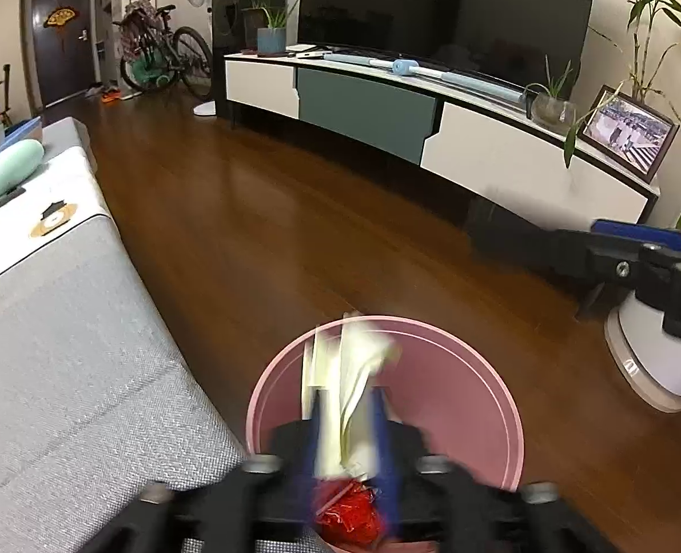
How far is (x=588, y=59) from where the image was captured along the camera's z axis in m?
0.610

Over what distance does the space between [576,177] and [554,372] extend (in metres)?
0.444

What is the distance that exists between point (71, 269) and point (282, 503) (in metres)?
0.238

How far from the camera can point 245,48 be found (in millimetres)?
1419

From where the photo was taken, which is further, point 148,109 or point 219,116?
point 148,109

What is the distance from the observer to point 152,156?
1.476m

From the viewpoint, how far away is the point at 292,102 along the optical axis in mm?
1245

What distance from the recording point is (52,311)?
6.84 inches

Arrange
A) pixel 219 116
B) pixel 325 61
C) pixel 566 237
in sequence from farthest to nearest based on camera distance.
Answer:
pixel 219 116
pixel 325 61
pixel 566 237

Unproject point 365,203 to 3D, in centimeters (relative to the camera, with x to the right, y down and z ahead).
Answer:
(8.1, -23.9, 113.3)

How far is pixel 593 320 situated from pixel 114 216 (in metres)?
1.568

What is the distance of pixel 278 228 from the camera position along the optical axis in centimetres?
100.6

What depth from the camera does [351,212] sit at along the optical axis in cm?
109.0

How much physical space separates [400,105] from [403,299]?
556 millimetres

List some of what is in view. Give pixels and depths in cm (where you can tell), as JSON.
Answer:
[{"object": "red wrapper", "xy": [351, 514], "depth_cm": 35.6}, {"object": "pink bin", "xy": [492, 388], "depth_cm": 31.9}, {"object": "TV cabinet", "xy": [520, 160], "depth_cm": 73.5}, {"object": "grey cloth-covered table", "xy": [34, 365]}]

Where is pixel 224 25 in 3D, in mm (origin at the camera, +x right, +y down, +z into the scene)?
(-610, -1340, 1437)

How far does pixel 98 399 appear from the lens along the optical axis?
0.135 metres

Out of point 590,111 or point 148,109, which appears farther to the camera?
point 148,109
